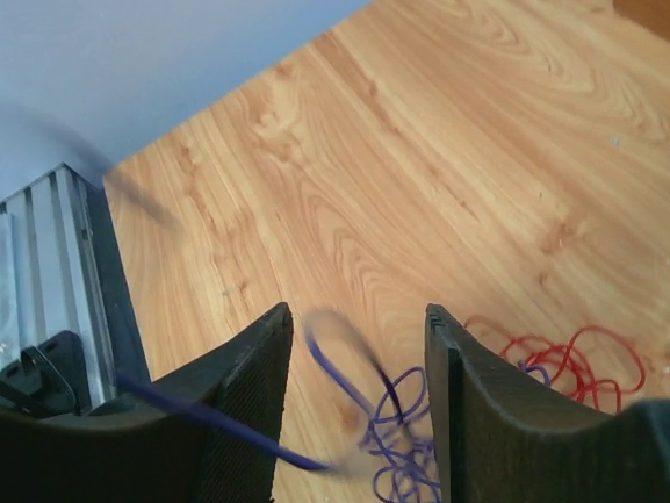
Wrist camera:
How far from the camera would you say pixel (348,135) is?
Approx. 41.1 centimetres.
How far from the camera would you say pixel (524,353) is?
Approx. 27.4 centimetres.
How far from the camera would you say pixel (456,409) is?
Approx. 8.9 centimetres.
How far from the camera would you say pixel (411,6) is?
Approx. 46.6 centimetres.
How far from the camera would you say pixel (573,85) is?
Approx. 35.2 centimetres.
